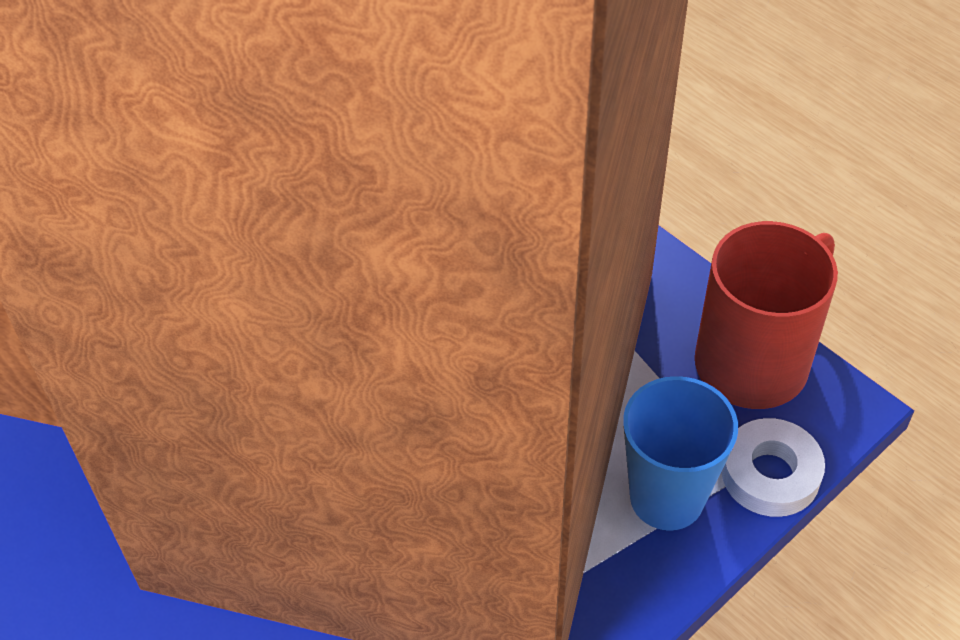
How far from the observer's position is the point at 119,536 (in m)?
0.85

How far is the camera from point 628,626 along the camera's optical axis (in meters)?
0.89

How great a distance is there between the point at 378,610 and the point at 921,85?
1.54 m

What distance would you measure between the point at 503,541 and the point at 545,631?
104mm

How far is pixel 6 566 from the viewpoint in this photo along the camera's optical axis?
0.92 m

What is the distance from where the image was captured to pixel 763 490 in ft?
3.03

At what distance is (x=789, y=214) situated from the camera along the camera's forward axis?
1.91m

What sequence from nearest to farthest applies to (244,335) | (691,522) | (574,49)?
(574,49)
(244,335)
(691,522)

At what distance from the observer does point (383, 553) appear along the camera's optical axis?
2.530ft

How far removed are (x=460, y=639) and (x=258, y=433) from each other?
0.737 feet

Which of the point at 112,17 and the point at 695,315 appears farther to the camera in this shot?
the point at 695,315

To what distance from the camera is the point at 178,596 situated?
0.90m

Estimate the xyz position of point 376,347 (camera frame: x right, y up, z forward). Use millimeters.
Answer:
(-47, -13, 608)

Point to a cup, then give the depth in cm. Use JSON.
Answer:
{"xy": [677, 439], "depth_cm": 93.2}

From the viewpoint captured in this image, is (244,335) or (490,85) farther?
(244,335)

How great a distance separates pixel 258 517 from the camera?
2.545 ft

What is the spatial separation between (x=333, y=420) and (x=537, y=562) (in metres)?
0.15

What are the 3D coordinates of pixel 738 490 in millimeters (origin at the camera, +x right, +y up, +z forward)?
(180, -119, 931)
